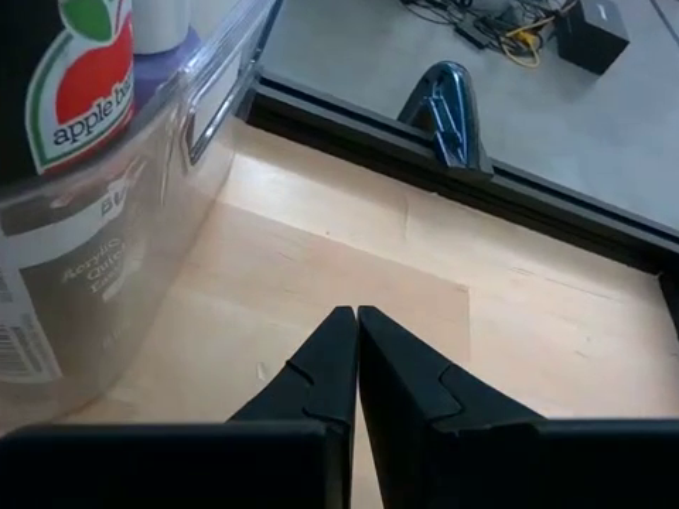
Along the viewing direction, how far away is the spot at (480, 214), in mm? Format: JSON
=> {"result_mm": 239}
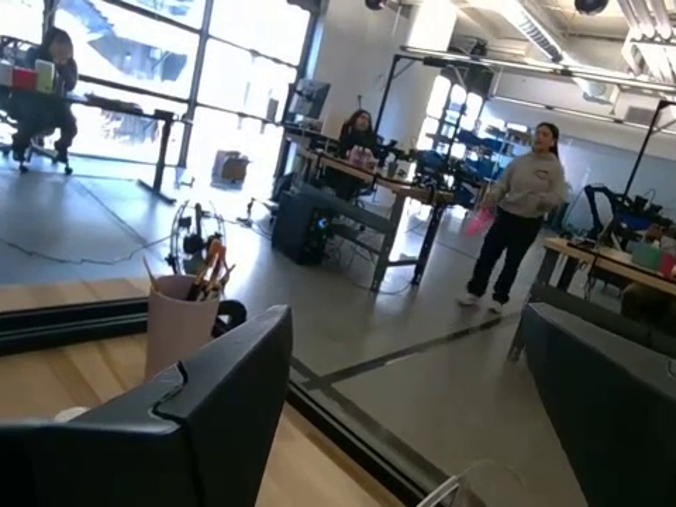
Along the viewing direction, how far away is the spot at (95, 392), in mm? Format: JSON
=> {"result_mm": 529}
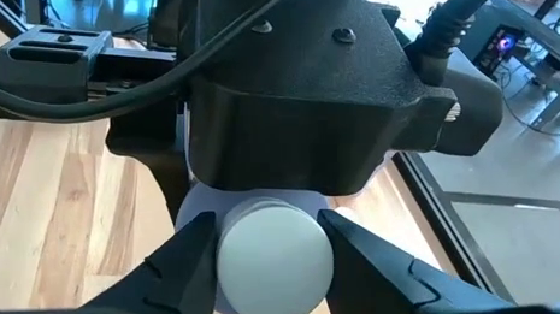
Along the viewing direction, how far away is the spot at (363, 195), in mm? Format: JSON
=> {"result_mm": 573}
